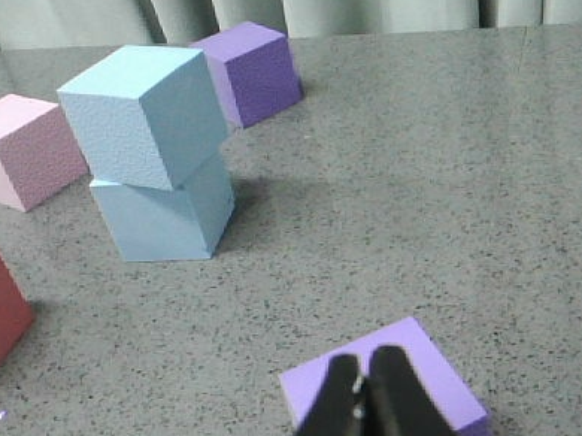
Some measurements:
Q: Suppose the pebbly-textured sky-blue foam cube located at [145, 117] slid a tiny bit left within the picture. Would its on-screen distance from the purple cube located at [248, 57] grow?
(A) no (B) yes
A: (B) yes
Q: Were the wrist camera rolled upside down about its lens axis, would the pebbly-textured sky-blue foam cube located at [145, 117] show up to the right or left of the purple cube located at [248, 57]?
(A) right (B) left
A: (A) right
